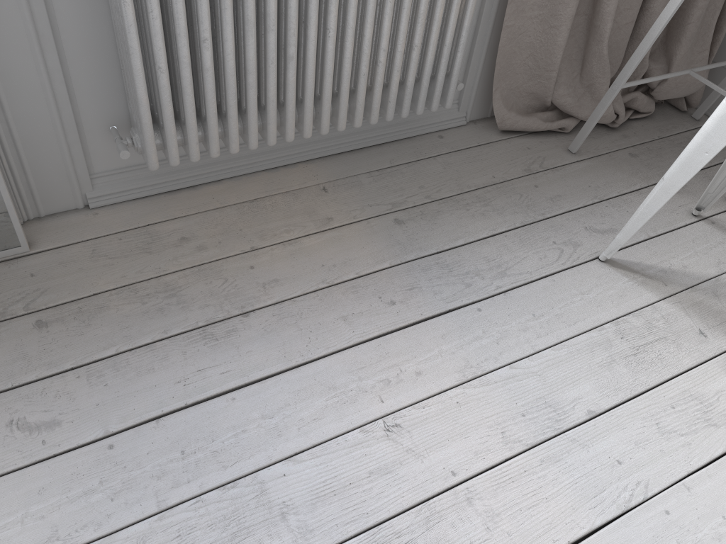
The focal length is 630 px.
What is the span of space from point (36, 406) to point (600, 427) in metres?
1.06

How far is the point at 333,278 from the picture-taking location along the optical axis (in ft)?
4.71

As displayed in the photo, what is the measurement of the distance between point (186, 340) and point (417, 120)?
989 millimetres

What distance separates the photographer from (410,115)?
1.86 metres

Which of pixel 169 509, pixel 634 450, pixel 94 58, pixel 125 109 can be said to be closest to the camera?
pixel 169 509

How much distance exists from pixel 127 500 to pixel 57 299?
490 millimetres

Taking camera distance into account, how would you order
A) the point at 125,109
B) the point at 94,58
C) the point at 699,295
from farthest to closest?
the point at 699,295, the point at 125,109, the point at 94,58

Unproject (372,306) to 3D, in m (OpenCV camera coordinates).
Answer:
(0.02, 0.08, 1.39)

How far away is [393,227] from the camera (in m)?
1.58

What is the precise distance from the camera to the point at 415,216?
1622 millimetres

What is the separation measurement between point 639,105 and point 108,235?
167 centimetres

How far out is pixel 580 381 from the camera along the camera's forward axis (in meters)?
1.30

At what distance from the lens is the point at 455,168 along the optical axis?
1790 millimetres

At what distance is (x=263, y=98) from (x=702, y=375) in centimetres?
116

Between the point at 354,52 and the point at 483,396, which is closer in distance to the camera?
the point at 483,396

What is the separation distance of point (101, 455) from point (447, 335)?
0.71 m

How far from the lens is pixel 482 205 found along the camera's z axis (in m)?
1.68

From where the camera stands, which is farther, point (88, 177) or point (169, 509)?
point (88, 177)

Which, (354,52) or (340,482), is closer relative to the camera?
(340,482)

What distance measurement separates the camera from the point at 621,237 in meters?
1.51

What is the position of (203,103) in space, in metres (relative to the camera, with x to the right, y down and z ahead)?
(-0.36, -0.37, 1.41)

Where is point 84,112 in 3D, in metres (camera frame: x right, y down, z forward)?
(-0.62, -0.35, 1.39)

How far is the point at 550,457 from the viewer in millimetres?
1172
